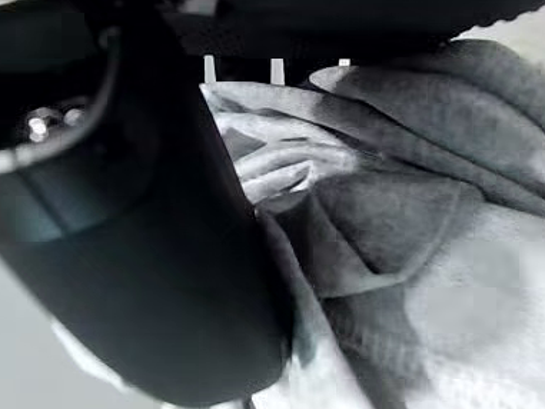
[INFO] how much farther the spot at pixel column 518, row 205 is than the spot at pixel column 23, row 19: 34 mm
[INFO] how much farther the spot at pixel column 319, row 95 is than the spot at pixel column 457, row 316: 22 mm
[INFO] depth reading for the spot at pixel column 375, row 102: 92 mm
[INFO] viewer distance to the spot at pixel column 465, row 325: 77 mm
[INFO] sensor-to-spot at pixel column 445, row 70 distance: 90 mm
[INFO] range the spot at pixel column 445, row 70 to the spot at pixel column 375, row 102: 16 mm
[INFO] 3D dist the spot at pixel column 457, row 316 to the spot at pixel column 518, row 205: 26 mm
